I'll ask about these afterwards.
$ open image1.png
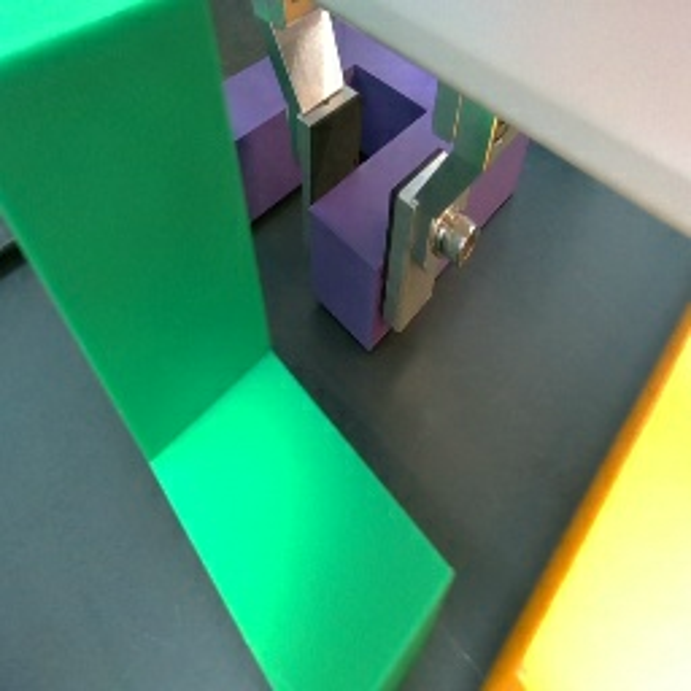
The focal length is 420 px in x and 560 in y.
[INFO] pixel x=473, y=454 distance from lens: 13.0 centimeters.
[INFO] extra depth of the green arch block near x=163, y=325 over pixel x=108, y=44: 2.2 centimeters.
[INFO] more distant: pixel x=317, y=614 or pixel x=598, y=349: Pixel x=598, y=349.
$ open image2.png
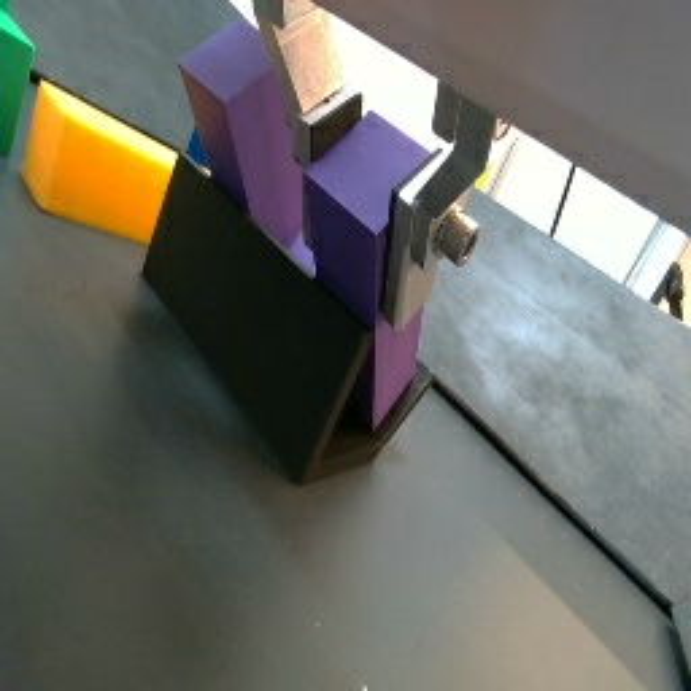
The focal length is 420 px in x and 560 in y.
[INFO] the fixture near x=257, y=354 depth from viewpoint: 16.2 centimeters.
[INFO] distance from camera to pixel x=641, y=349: 36.8 centimeters.
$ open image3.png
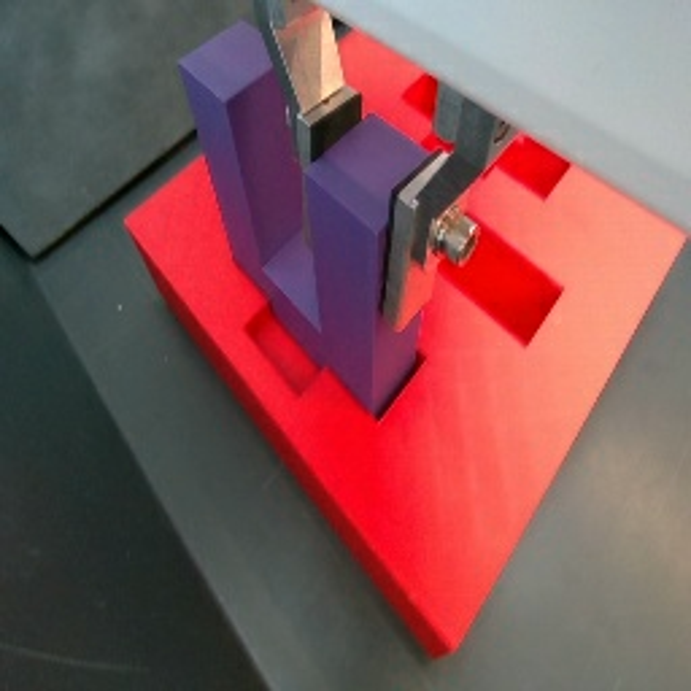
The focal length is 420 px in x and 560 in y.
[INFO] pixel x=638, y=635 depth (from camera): 18.9 centimeters.
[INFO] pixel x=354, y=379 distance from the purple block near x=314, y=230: 5.5 centimeters.
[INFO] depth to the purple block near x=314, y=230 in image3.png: 14.4 centimeters.
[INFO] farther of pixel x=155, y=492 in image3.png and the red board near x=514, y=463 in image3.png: Pixel x=155, y=492 in image3.png.
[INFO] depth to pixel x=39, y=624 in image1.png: 10.9 centimeters.
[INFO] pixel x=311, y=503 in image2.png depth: 14.7 centimeters.
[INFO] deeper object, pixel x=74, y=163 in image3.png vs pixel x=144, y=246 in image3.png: Pixel x=74, y=163 in image3.png.
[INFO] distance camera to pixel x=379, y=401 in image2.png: 17.7 centimeters.
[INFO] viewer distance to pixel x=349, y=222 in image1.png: 14.9 centimeters.
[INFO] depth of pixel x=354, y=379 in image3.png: 17.8 centimeters.
